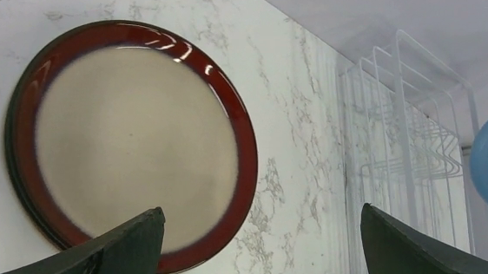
If the red plate at <89, 38> were pushed sideways toward the image's middle, would it go left or right? Answer: right
Does dragging the dark-red-rimmed cream round plate at <127, 123> leftward take it away from the middle of the image? Answer: yes
With x growing to the right, is centre_x minus the dark-red-rimmed cream round plate at <127, 123>'s x greater than zero? Answer: yes
